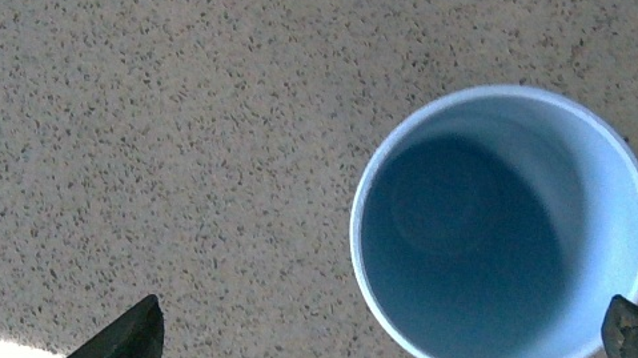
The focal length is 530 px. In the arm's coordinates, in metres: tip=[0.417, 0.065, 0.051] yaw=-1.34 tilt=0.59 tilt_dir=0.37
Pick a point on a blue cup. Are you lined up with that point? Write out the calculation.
Blue cup: at (504, 214)
Spot straight below the gripper: (371, 294)
Error right in the picture ≈ 0.060 m
Error up in the picture ≈ 0.026 m
Picture right, in the arm's axes = (cos(yaw), sin(yaw)) = (cos(-1.34), sin(-1.34)) = (0.229, -0.973)
Picture up, in the arm's axes = (-sin(yaw), cos(yaw)) = (0.973, 0.229)
Move = error right × picture right + error up × picture up = 0.060 × (0.229, -0.973) + 0.026 × (0.973, 0.229) = (0.039, -0.052) m
New position = tip + move = (0.417, 0.065) + (0.039, -0.052) = (0.456, 0.013) m
Length of the move = √(0.039² + (-0.052)²) = 0.065 m
Lined up (within 0.02 m)? 0.065 ≥ 0.02, so no
